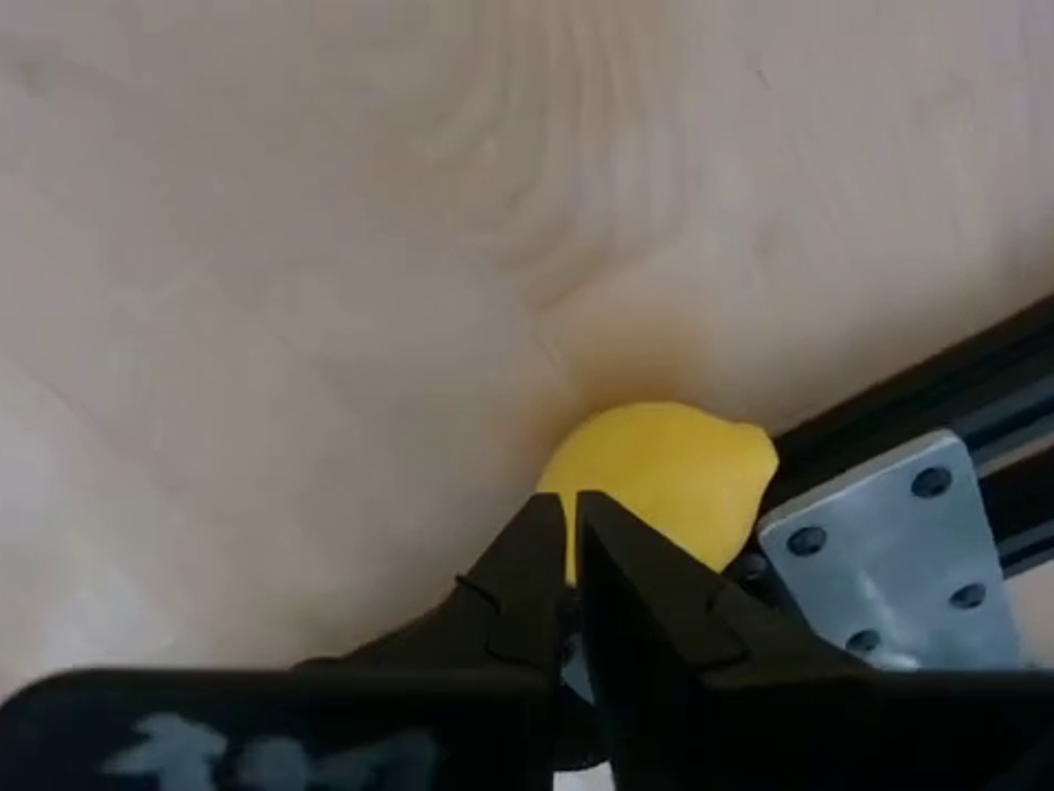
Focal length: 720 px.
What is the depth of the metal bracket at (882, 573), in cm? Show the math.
Real size ≈ 5.3 cm
Edges: (791, 598), (992, 545)
Size in pixels = sqrt((992 - 791)^2 + (598 - 545)^2) = 208 px
Depth = focal length * real size / size in pixels = 720 * 5.3 / 208 = 18.3 cm
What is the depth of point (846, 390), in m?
0.178
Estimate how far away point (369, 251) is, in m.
0.143
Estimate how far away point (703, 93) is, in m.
0.132
